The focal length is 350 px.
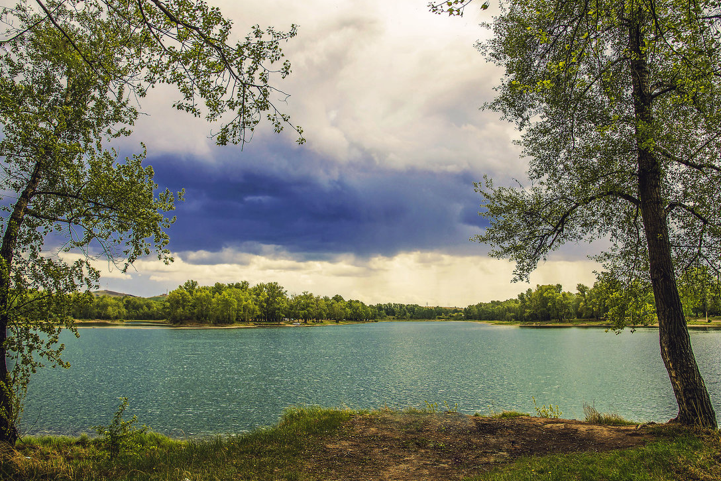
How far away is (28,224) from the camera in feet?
36.4

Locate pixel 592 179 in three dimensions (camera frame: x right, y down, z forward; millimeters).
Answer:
(7398, -1928, 10940)

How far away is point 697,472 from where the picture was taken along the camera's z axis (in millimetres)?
6329

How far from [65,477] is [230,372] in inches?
1232

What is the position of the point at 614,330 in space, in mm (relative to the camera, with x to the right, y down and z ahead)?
(9871, 3475, 13465)

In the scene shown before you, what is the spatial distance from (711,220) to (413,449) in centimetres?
1124

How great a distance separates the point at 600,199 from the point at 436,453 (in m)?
9.40

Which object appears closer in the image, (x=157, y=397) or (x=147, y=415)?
(x=147, y=415)

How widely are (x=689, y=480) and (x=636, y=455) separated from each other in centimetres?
136

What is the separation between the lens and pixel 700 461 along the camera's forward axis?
22.0 feet

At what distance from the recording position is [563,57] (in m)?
9.22

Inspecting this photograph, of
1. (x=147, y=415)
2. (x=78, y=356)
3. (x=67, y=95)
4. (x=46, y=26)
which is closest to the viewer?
(x=46, y=26)

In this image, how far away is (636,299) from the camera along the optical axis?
12519mm

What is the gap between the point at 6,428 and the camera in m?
10.9

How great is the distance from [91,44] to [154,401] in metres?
23.3

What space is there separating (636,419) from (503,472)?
1640 cm

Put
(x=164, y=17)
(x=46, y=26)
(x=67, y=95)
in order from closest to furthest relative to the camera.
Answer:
(x=164, y=17) → (x=46, y=26) → (x=67, y=95)

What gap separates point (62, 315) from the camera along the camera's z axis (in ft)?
34.9

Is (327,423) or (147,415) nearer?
(327,423)

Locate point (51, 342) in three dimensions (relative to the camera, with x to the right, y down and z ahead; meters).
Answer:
(-8.32, 2.74, 9.87)

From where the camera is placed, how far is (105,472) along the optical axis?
855cm

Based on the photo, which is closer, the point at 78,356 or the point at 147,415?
the point at 147,415

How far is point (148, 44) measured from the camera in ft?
20.9
